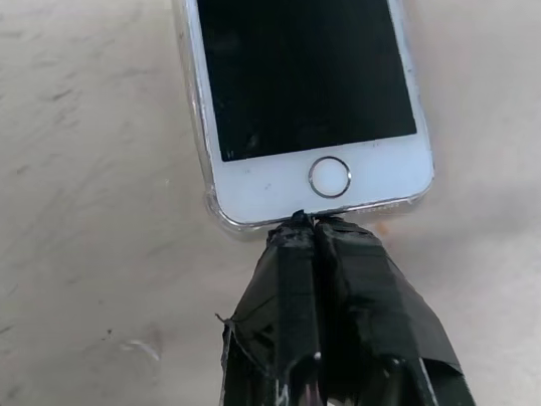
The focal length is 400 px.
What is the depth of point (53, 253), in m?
0.101
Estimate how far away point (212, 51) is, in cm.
10.2
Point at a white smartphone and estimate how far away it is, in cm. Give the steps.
Position in the image: (311, 124)
Edge pixels: (191, 97), (410, 58)
Size in pixels = √((410 − 191)² + (97 − 58)²) = 222 px
Actual size ≈ 6.3 cm
Distance from the camera = focal length × actual size / size in pixels = 400 × 6.3 / 222 = 11.4 cm
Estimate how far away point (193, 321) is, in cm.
10.5
